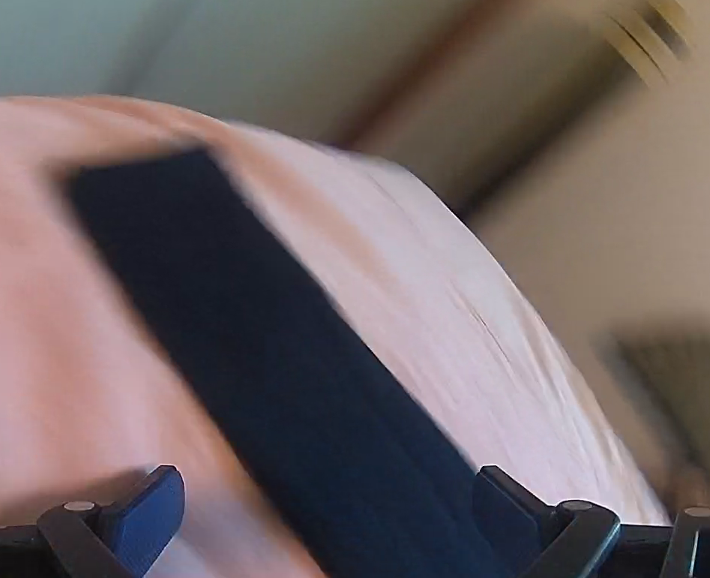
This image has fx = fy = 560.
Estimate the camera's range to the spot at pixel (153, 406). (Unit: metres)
0.149

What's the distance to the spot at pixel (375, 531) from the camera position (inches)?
7.0

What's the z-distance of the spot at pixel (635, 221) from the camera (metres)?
1.099

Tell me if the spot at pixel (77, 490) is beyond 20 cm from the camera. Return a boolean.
false

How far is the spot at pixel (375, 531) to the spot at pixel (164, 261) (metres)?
0.120

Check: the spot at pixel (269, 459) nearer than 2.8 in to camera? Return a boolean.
false

